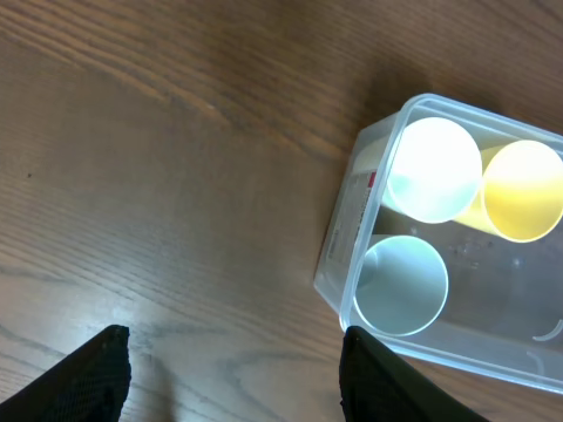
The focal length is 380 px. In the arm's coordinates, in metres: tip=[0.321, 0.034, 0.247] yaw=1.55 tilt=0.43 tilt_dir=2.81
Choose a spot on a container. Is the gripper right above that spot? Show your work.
Container: pixel (514, 332)
Spot straight below the gripper: (189, 234)
Gap right in the image ≈ 0.340 m
Gap up in the image ≈ -0.106 m
Image right, in the arm's axes = (cos(yaw), sin(yaw)) = (cos(1.55), sin(1.55)) = (0.021, 1.000)
Image up, in the arm's axes = (-sin(yaw), cos(yaw)) = (-1.000, 0.021)
Move = gap right × image right + gap up × image up = 0.340 × (0.021, 1.000) + (-0.106) × (-1.000, 0.021) = (0.113, 0.338) m
New position = tip + move = (0.321, 0.034) + (0.113, 0.338) = (0.434, 0.372) m
Length of the move = √(0.113² + 0.338²) = 0.356 m
Lined up (within 0.02 m)? 0.356 ≥ 0.02, so no
